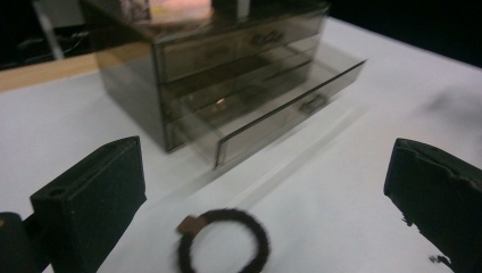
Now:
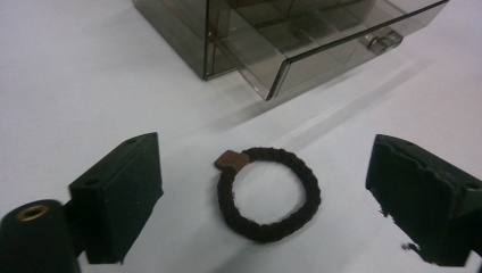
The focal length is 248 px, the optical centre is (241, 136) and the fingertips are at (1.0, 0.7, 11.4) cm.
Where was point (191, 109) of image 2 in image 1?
[156, 181]
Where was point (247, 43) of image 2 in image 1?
[192, 125]
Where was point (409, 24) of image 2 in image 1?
[334, 86]
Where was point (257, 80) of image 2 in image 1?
[204, 153]
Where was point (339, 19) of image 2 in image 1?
[282, 84]
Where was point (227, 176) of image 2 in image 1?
[186, 240]
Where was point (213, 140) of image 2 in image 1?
[176, 207]
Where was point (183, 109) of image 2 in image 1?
[149, 182]
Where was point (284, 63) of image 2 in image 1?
[219, 143]
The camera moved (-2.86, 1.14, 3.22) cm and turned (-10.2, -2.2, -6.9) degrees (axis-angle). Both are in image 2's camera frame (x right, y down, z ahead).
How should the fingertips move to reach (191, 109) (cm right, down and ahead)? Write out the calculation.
Match in image 1: (156, 181)
Lens distortion: small
With the camera's turn undone = (156, 181) rotated by (10.2, 2.2, 6.9) degrees = (165, 127)
Parallax in x = 165 - 191 = -26 px
Pixels from centre = 165 - 241 = -76 px
Depth = (focal length · move right - pixels from centre · move ahead) / parallax = (248 · (-2.86) - (-76) · 3.22) / (-26) = (-709.28 - (-244.72)) / (-26) = -464.56 / (-26) = 17.9 cm
Right of the camera = (x - centre x) · depth / focal length = (191 - 241) · 17.9 / 248 = -3.6 cm
Down from the camera = (y - centre y) · depth / focal length = (109 - 136) · 17.9 / 248 = -1.9 cm
Offset = (right, down, depth) - fingertips = (-3.6, -1.9, 17.9) - (1.0, 0.7, 11.4) = (-4.6, -2.6, 6.5) cm
Between the fingers? no
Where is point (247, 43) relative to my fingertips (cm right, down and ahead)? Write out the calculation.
Match in image 1: (192, 125)
Lens distortion: small
With the camera's turn undone = (192, 125) rotated by (10.2, 2.2, 6.9) degrees = (205, 75)
Parallax in x = 205 - 247 = -42 px
Pixels from centre = 205 - 241 = -36 px
Depth = (focal length · move right - pixels from centre · move ahead) / parallax = (248 · (-2.86) - (-36) · 3.22) / (-42) = (-709.28 - (-115.92)) / (-42) = -593.36 / (-42) = 14.1 cm
Right of the camera = (x - centre x) · depth / focal length = (247 - 241) · 14.1 / 248 = 0.3 cm
Down from the camera = (y - centre y) · depth / focal length = (43 - 136) · 14.1 / 248 = -5.3 cm
Offset = (right, down, depth) - fingertips = (0.3, -5.3, 14.1) - (1.0, 0.7, 11.4) = (-0.7, -6.0, 2.7) cm
Between the fingers? no
